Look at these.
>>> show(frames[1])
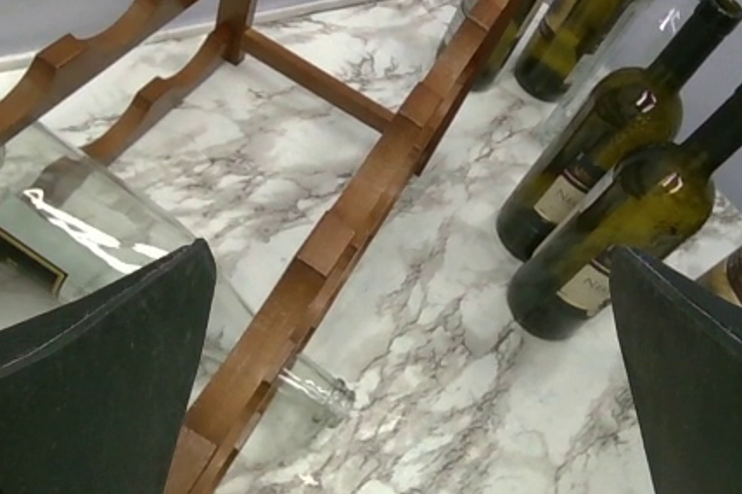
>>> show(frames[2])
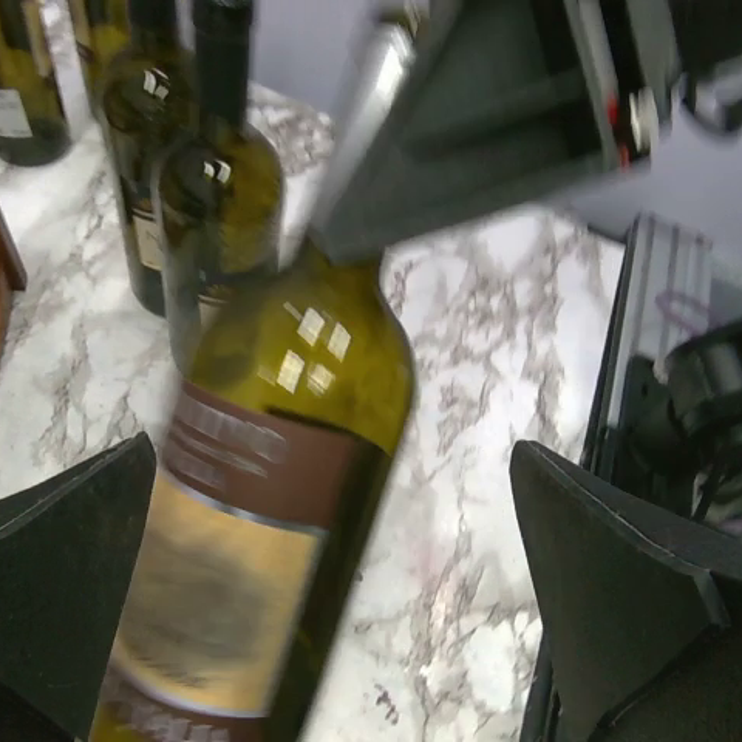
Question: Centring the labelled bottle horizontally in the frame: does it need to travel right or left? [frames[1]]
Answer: Left.

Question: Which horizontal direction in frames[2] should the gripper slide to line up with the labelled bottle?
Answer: Left.

